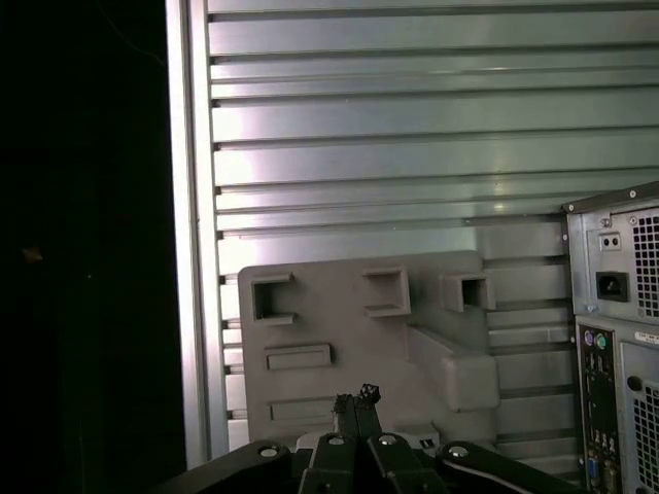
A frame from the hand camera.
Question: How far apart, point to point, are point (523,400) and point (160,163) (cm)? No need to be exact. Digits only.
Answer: 110

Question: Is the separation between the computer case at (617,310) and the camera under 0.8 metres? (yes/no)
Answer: Yes.

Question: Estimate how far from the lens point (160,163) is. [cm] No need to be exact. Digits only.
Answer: 116

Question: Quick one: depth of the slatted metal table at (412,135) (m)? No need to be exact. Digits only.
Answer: 0.37

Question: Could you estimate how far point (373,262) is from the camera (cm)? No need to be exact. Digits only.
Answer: 36

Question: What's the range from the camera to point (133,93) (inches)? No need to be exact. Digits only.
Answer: 46

